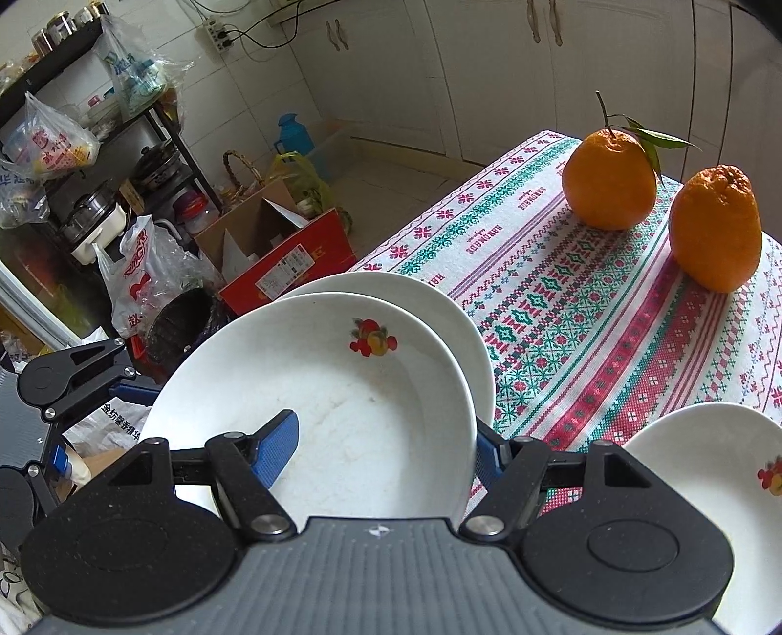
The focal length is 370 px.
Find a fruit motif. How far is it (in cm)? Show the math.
Pixel: (373, 340)
Edges: (372, 353), (377, 322)
Span in pixels = √((377 − 372)² + (353 − 322)²) = 31 px
Actual span ≈ 1.5 cm
Distance from the camera = focal length × actual span / span in pixels = 370 × 1.5 / 31 = 17.9 cm
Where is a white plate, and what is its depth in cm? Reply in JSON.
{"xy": [386, 426], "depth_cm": 15.7}
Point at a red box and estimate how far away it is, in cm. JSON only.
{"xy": [256, 225], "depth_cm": 96.3}
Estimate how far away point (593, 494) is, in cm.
6.0
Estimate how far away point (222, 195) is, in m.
1.10
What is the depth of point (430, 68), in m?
0.93
